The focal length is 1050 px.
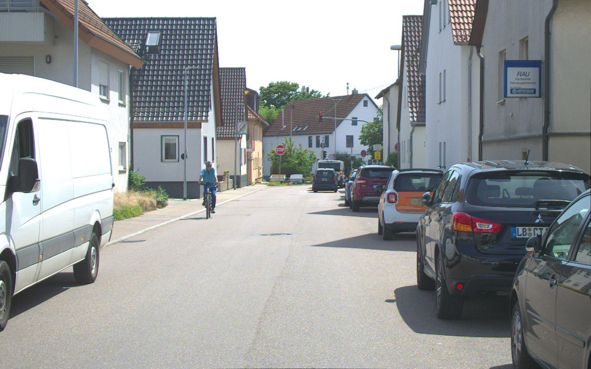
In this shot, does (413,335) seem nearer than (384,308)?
Yes

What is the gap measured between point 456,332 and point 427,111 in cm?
4307

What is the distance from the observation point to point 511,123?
89.8 ft

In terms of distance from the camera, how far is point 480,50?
35.7 metres

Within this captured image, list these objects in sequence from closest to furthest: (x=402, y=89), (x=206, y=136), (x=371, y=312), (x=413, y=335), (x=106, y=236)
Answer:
(x=413, y=335), (x=371, y=312), (x=106, y=236), (x=206, y=136), (x=402, y=89)

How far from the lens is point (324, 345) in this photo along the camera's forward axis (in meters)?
9.22

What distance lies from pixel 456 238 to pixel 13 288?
4.27 metres

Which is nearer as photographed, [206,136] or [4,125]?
[4,125]

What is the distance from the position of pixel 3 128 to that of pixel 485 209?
15.8ft

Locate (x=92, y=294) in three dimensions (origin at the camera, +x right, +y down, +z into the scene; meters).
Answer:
(-2.51, 1.41, 13.15)

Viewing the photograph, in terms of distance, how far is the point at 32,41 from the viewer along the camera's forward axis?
32.6 m

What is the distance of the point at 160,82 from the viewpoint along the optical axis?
54.8 metres

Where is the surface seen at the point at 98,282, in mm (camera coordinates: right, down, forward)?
(-2617, 1348, 14115)

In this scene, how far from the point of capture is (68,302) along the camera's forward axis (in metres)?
12.4

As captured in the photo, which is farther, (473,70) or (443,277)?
(473,70)

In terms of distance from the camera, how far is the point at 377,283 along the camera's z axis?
1403 centimetres

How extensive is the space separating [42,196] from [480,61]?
27.0 m

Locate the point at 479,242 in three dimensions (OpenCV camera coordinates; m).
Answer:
(1.76, 0.59, 10.01)

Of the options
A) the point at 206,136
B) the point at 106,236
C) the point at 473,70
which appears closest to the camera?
the point at 106,236

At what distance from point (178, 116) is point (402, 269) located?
38.5 m

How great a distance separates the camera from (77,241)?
12.5 m

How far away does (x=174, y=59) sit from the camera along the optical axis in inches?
2198

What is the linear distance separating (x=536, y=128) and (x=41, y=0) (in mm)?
17402
